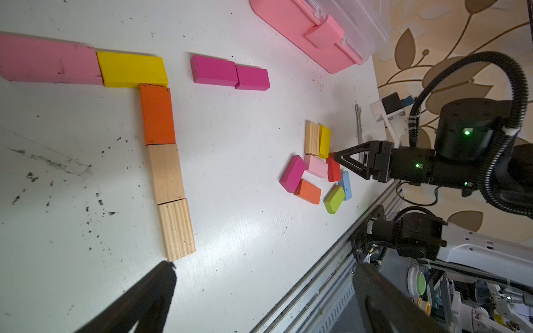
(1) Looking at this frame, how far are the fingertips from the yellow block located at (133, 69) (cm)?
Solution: about 22.0 centimeters
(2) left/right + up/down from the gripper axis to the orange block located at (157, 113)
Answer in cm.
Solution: left by 11.7 centimeters / up by 4.4 centimeters
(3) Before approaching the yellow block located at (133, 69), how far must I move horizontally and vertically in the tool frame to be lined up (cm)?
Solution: left by 13.6 centimeters / up by 8.5 centimeters
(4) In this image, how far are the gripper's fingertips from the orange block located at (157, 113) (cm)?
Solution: about 18.9 centimeters
